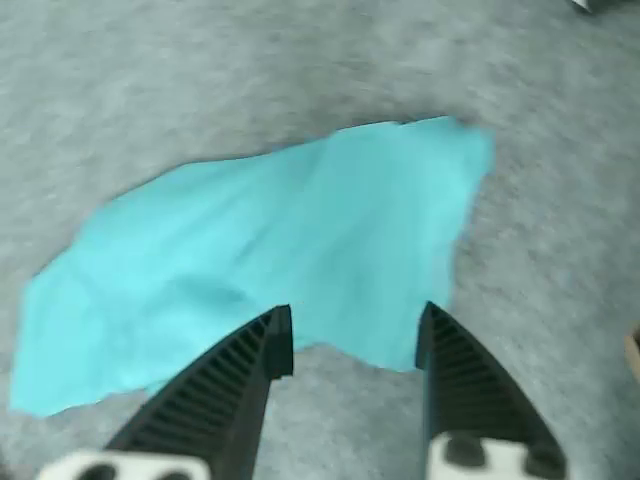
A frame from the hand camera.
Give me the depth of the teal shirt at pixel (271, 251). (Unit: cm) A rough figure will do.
28 centimeters
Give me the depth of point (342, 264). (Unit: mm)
272 millimeters
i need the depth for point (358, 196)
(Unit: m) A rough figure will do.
0.27 meters
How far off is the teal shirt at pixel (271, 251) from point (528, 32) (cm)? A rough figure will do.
20 centimeters
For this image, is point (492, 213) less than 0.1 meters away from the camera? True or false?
False
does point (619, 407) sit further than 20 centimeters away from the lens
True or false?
True
